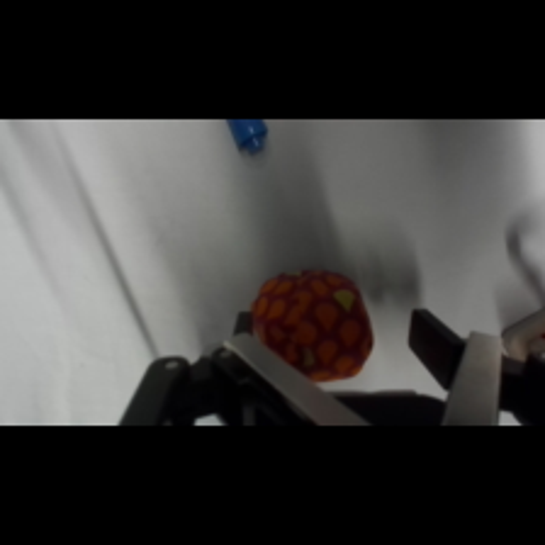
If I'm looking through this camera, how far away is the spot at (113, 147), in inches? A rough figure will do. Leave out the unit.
7
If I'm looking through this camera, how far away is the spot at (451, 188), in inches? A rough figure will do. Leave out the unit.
7
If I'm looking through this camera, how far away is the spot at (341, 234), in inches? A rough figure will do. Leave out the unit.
7
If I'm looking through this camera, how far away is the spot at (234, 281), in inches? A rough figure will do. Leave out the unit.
7
